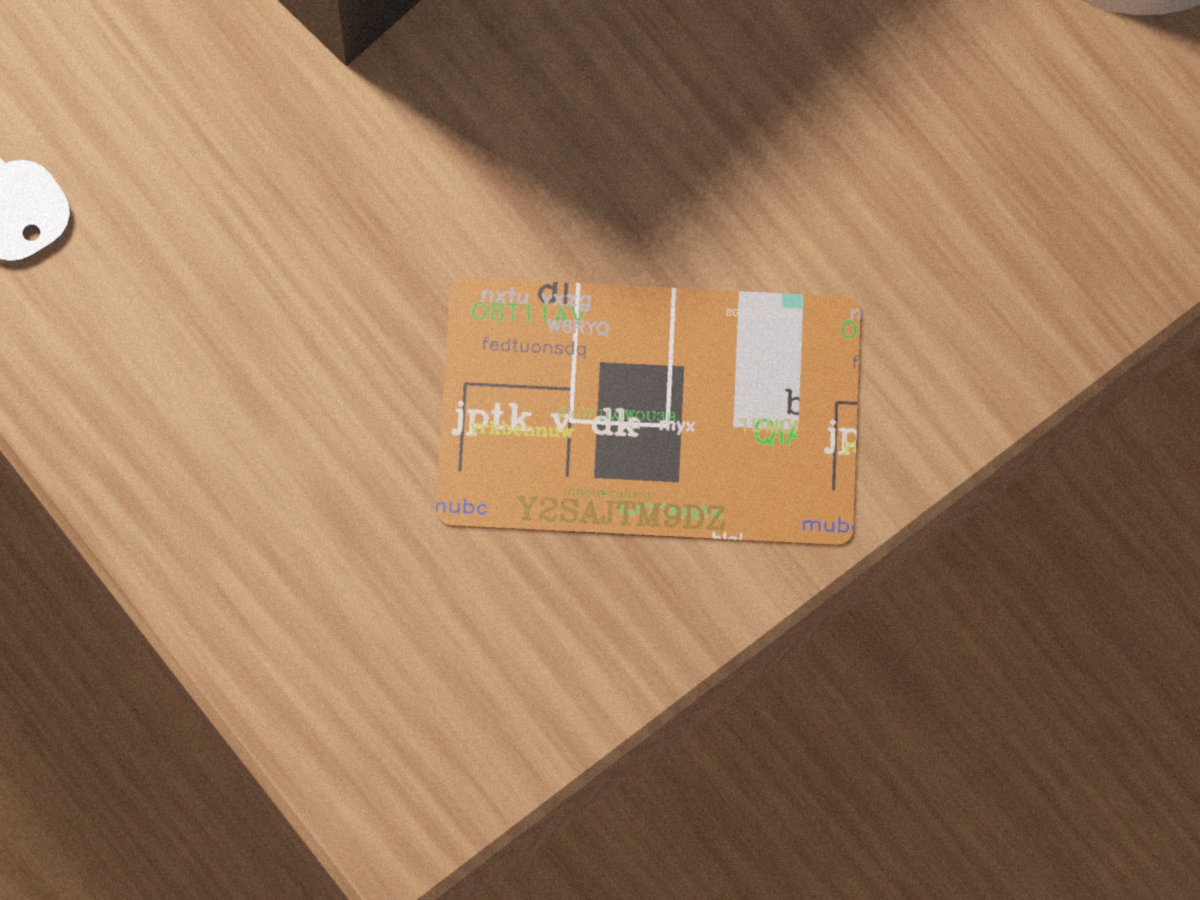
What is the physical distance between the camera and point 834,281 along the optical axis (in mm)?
883

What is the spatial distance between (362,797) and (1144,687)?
79.4 centimetres

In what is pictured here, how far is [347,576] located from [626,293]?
0.08 metres

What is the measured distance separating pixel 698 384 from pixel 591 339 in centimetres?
2.4

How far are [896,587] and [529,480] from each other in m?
0.76

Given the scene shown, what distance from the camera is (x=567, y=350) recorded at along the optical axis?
87.7 centimetres

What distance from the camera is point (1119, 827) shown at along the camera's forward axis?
1585 mm

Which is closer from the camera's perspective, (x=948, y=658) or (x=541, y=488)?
(x=541, y=488)

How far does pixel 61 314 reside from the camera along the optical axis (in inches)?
34.61

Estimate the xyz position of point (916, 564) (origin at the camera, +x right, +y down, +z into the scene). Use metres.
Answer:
(0.121, 0.044, 1.615)

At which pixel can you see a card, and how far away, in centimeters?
(649, 411), 87.3 centimeters

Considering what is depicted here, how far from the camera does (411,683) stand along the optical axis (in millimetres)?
856

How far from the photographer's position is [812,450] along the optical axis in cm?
87.1

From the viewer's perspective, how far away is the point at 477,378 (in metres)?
0.88

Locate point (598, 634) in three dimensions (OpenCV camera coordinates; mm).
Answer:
(0, 38, 860)

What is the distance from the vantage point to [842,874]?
1.58 meters

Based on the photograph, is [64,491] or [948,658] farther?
[948,658]
